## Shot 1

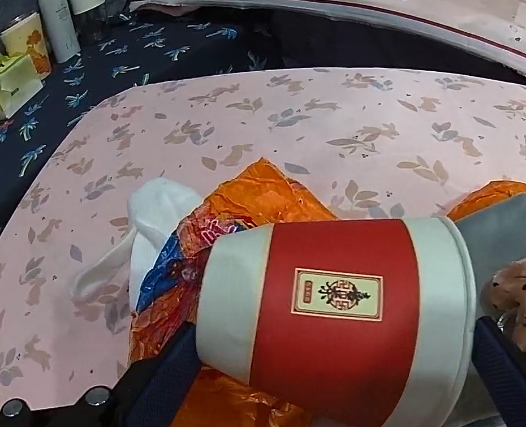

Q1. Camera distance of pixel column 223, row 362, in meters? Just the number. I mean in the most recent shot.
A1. 0.103

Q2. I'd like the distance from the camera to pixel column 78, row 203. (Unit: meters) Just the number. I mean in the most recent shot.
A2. 0.256

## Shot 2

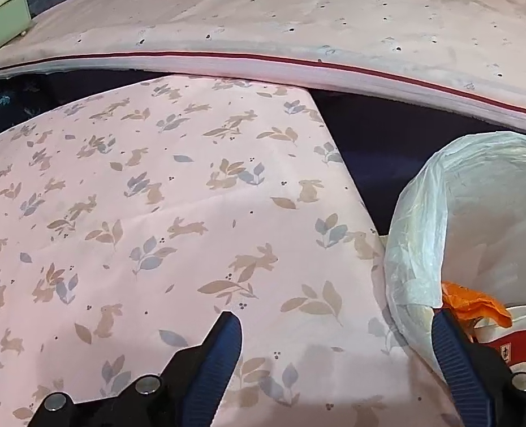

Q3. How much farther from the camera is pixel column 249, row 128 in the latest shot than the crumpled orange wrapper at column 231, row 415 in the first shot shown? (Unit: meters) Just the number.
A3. 0.197

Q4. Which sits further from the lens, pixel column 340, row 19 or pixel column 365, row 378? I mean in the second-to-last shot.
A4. pixel column 340, row 19

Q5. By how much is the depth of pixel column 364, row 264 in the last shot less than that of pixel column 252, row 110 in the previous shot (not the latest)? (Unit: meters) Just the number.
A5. 0.084

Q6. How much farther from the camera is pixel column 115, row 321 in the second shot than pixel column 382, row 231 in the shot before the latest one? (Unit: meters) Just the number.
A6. 0.085

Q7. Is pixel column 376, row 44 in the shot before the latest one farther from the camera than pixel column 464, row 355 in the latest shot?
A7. Yes.

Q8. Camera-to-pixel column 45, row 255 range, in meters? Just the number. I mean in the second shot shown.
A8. 0.242

